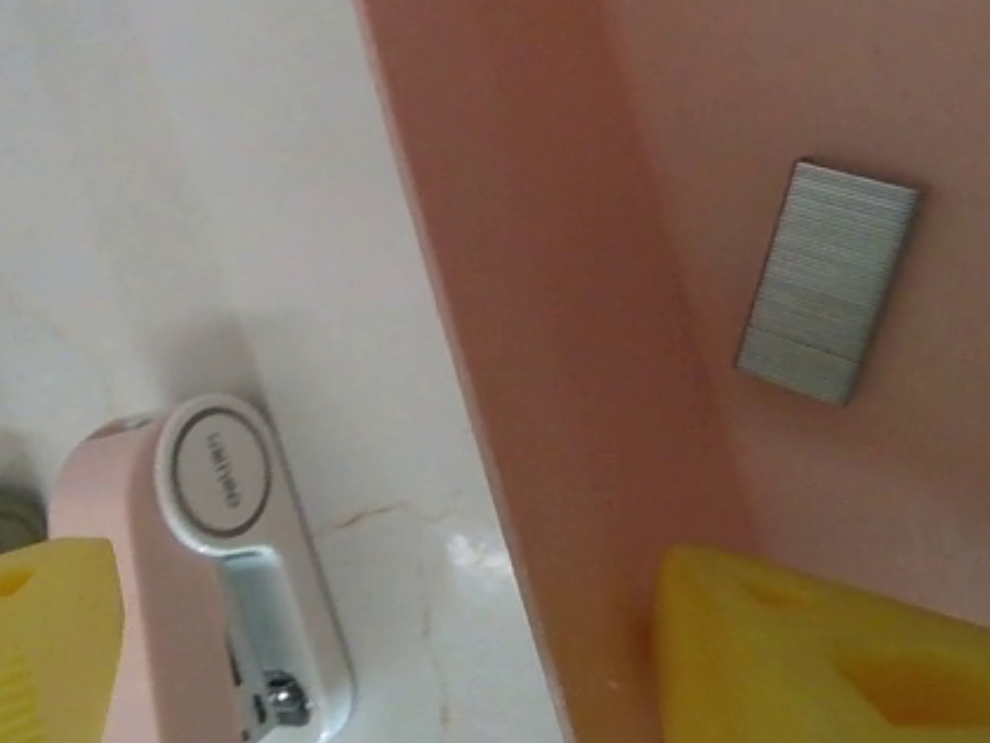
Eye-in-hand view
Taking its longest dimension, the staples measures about 2.6 centimeters.
